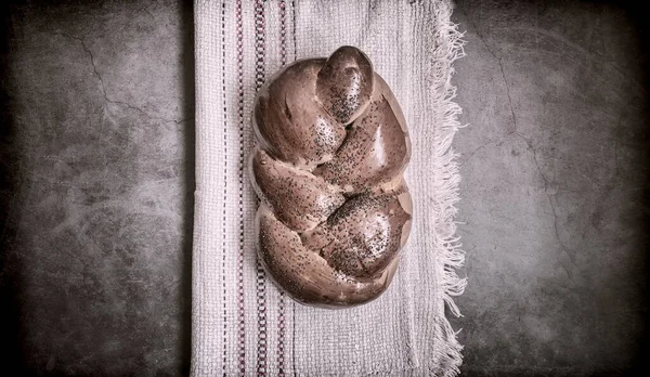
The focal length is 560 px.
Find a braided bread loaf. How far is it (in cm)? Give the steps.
Pixel: (329, 179)
Endpoints: (327, 60), (334, 304)
Size in the image = sqrt((334 - 327)^2 + (304 - 60)^2) = 244 px
Real size: about 25.3 cm
Distance from the camera = focal length * real size / size in the image = 560 * 25.3 / 244 = 58.1 cm
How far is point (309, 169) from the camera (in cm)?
58.5
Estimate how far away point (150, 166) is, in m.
0.712
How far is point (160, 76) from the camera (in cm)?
71.3
